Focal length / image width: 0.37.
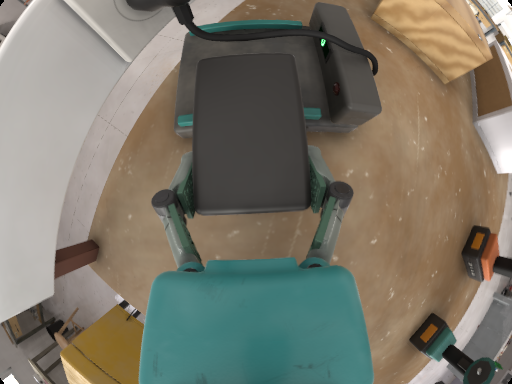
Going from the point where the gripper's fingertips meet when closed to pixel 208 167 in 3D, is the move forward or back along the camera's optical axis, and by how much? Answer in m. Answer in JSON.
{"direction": "back", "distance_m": 0.025}

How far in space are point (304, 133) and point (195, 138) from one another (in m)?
0.068

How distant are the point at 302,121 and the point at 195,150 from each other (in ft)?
0.225

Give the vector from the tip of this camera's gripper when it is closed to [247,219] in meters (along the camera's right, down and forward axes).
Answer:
(-0.006, 0.048, 0.071)

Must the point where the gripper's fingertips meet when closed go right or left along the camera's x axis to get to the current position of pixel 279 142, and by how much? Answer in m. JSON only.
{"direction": "right", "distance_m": 0.017}

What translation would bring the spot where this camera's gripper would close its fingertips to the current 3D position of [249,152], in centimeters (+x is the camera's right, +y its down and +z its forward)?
(0.0, -0.6, -2.5)

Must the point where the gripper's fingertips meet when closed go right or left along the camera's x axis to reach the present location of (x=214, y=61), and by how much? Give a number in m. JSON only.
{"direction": "left", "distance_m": 0.026}

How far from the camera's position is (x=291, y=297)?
48mm

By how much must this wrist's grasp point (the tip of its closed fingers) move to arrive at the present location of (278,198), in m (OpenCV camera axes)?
(0.016, 0.021, -0.025)

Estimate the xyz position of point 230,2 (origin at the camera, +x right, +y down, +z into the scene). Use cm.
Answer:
(-21.9, -162.6, 104.8)

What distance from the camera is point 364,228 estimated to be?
206 mm

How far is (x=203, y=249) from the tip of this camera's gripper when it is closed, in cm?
12.4

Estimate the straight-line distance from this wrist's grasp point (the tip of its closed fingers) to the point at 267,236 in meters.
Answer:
0.099

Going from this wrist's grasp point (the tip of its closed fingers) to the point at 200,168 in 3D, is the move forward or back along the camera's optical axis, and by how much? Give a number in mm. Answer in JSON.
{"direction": "back", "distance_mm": 25}

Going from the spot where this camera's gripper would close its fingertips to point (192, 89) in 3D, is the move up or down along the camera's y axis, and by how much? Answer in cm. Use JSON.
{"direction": "up", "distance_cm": 9.1}

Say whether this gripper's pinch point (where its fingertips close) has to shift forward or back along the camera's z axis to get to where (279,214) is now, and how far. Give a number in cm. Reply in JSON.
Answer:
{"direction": "forward", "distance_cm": 7.1}

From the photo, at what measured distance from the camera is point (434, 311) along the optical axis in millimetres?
208

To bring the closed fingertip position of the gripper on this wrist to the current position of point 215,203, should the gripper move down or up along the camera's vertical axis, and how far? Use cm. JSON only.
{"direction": "down", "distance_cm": 2.4}

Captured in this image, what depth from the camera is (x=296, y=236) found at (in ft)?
0.678

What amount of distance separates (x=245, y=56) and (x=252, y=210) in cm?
10.6
